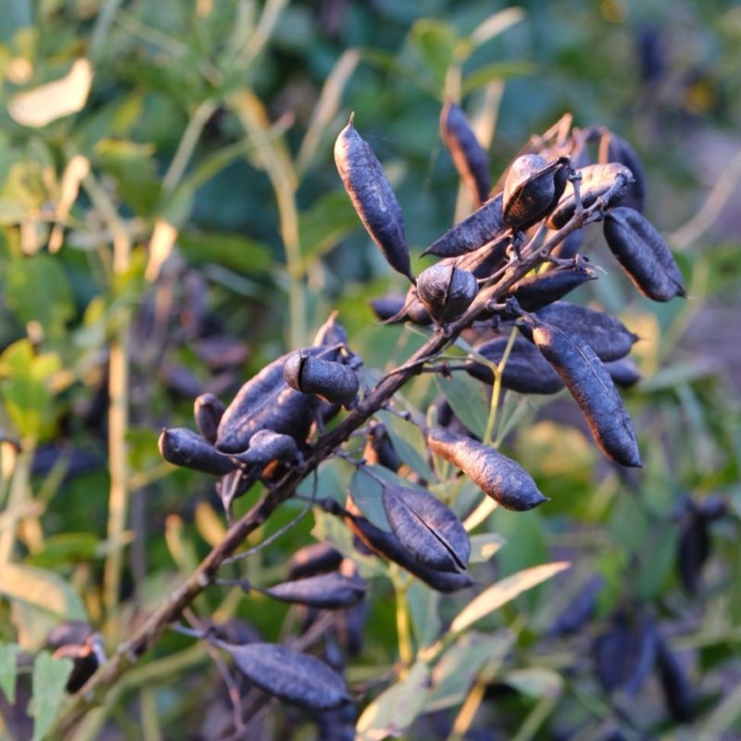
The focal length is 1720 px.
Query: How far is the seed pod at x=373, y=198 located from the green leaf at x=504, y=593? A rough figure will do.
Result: approximately 13cm
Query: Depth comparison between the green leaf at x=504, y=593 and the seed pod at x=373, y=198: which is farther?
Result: the green leaf
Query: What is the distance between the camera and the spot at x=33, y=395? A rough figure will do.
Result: approximately 60cm
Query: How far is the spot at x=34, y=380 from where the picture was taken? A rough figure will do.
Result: approximately 59cm
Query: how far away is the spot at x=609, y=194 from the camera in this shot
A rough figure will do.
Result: approximately 40cm
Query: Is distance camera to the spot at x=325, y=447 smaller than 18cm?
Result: no
